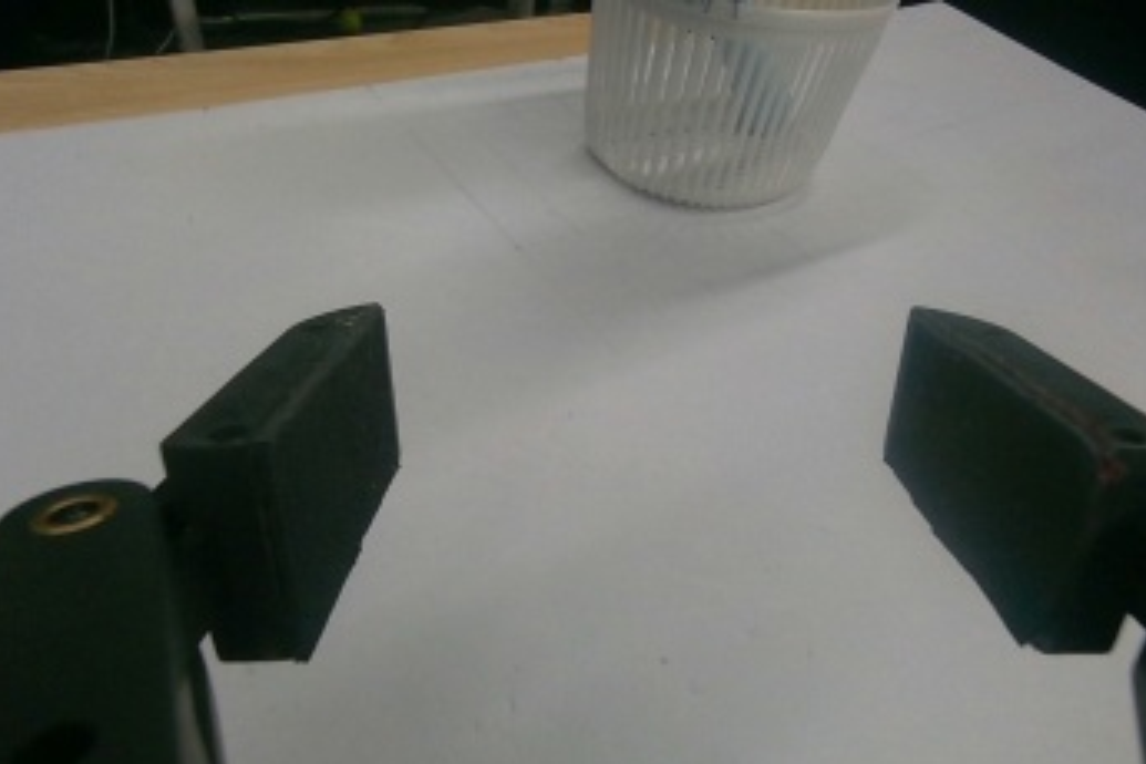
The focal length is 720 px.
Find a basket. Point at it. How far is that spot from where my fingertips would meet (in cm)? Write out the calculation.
Where the fingertips would meet: at (640, 367), depth ≈ 10.8 cm
Basket: at (735, 101), depth ≈ 30.3 cm
Ahead = object depth − fingertip depth = 30.3 − 10.8 = 19.5 cm
Right of the fingertips ≈ 4.9 cm
Down from the fingertips ≈ -12.1 cm
Distance = √(ahead² + right² + down²) = √(19.5² + 4.9² + (-12.1)²) = 23.5 cm
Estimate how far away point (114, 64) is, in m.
0.383
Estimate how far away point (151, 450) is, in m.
0.210
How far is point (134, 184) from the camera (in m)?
0.290
